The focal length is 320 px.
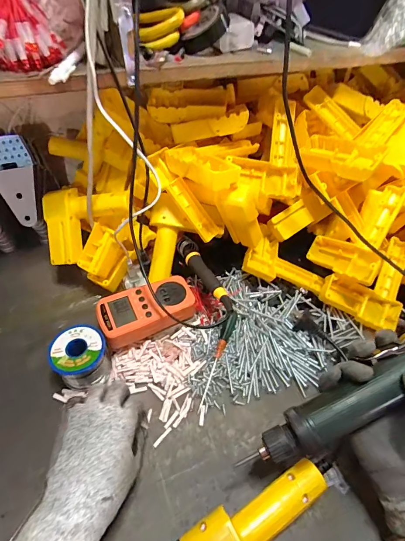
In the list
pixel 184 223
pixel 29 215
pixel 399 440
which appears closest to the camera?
pixel 399 440

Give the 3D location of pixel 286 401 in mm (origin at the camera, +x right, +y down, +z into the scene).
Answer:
(111, 172, 419)

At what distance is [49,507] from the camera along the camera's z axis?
0.863ft

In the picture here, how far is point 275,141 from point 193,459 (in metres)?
0.449

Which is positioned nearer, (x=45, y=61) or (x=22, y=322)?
(x=45, y=61)

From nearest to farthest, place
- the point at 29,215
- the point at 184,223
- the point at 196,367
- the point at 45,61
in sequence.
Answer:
the point at 45,61 → the point at 196,367 → the point at 184,223 → the point at 29,215

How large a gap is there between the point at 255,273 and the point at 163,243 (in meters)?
0.150

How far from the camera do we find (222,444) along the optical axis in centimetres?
38.3

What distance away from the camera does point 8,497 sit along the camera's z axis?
1.109 ft

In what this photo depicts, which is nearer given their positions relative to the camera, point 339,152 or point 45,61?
point 45,61

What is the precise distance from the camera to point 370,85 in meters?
0.605

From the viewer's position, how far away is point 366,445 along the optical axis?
315mm

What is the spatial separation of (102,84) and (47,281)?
0.325m

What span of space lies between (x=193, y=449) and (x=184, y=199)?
0.329 m

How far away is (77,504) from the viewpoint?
264 millimetres

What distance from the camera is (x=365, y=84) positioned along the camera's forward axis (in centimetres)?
61.1

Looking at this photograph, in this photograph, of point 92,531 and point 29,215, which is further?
point 29,215

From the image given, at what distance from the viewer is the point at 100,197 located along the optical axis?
1.502 ft

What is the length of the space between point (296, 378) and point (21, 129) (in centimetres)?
59.6

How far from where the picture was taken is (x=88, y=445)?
29.5cm

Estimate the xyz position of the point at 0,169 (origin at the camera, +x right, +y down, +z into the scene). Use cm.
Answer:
(-31.1, -15.6, 49.3)

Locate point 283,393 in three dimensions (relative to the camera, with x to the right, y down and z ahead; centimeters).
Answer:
(10.8, 16.3, 42.4)

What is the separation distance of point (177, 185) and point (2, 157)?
27.5 centimetres
